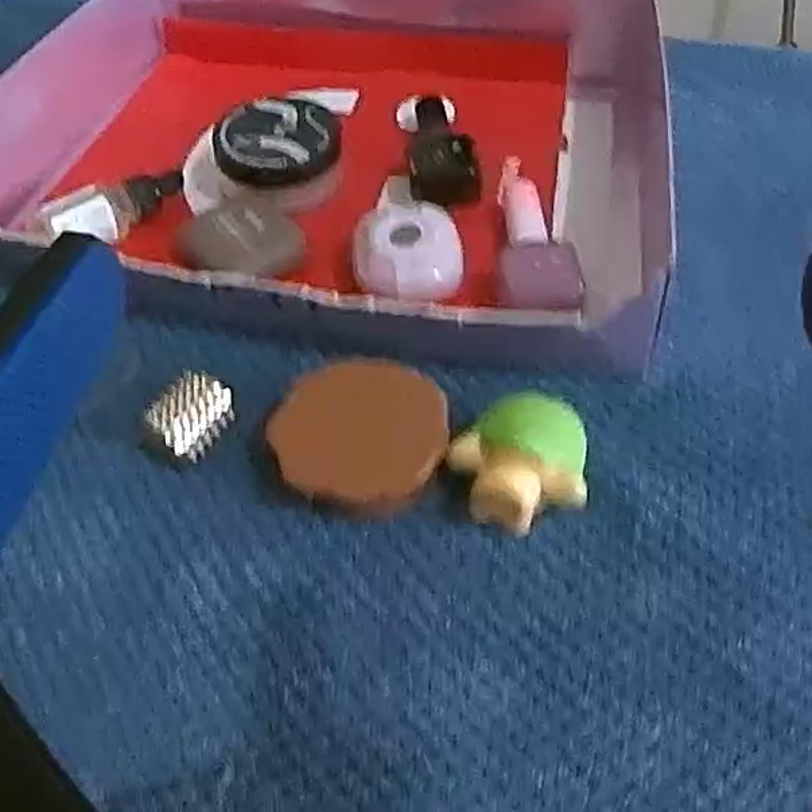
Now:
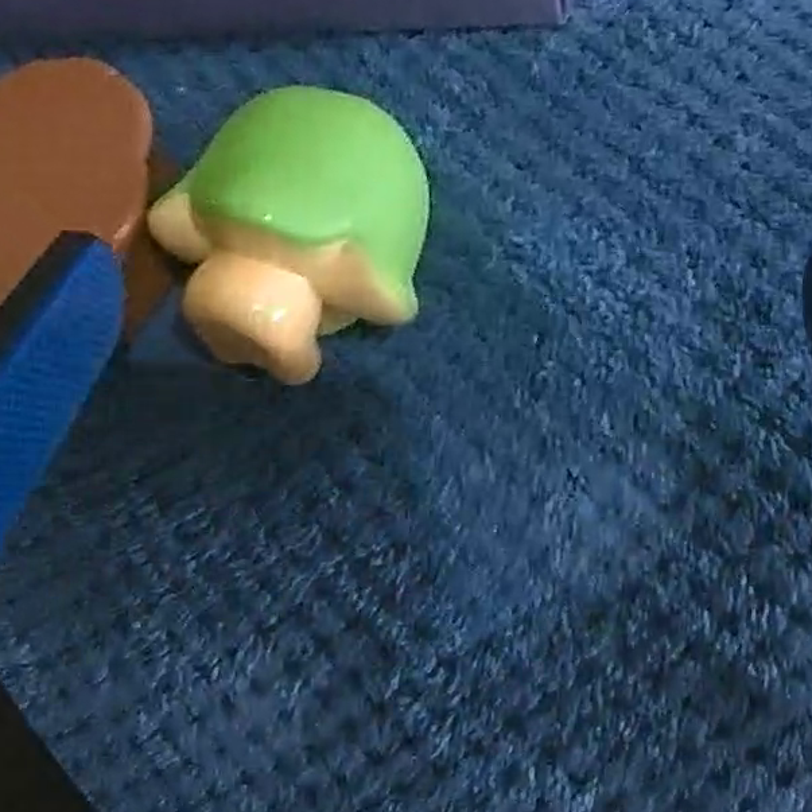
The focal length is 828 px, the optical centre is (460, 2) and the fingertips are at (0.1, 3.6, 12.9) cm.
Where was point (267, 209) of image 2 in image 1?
[530, 446]
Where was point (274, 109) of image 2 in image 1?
[523, 403]
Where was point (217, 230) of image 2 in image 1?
[493, 458]
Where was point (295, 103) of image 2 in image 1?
[532, 401]
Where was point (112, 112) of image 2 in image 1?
[423, 396]
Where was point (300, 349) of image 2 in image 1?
[530, 512]
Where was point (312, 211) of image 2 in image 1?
[550, 449]
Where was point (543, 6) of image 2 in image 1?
[636, 372]
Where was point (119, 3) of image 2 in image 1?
[405, 335]
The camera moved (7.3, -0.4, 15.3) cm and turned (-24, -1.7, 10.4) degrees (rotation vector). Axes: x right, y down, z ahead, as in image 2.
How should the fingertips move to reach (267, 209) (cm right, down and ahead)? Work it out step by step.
Same point in image 1: (530, 446)
Lens distortion: too large to triangulate
Depth ≈ 11.6 cm
Right of the camera = (x - centre x) * depth / focal length = (267 - 460) * 11.6 / 828 = -2.7 cm
Down from the camera = (y - centre y) * depth / focal length = (209 - 2) * 11.6 / 828 = 2.9 cm
Offset = (right, down, depth) - fingertips = (-2.7, 2.9, 11.6) - (0.1, 3.6, 12.9) = (-2.8, -0.7, -1.3) cm
Would the fingertips close on that exact spot? maybe
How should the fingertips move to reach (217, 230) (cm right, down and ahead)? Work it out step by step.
Same point in image 1: (493, 458)
Lens distortion: too large to triangulate
Depth ≈ 11.9 cm
Right of the camera ≈ -3.7 cm
Down from the camera ≈ 3.5 cm
Offset = (right, down, depth) - fingertips = (-3.7, 3.5, 11.9) - (0.1, 3.6, 12.9) = (-3.8, -0.1, -1.0) cm
Would the fingertips close on that exact spot? maybe
